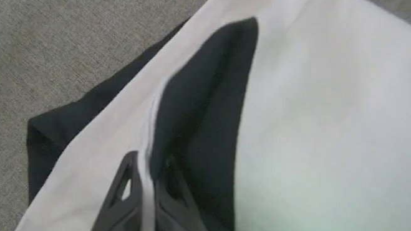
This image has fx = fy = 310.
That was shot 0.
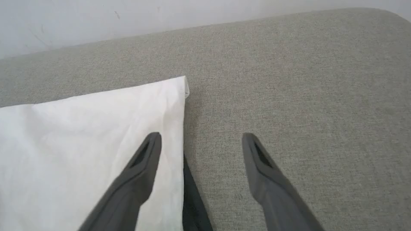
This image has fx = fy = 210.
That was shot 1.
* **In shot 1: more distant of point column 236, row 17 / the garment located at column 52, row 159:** point column 236, row 17
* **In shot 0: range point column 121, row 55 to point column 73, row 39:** 2.9cm
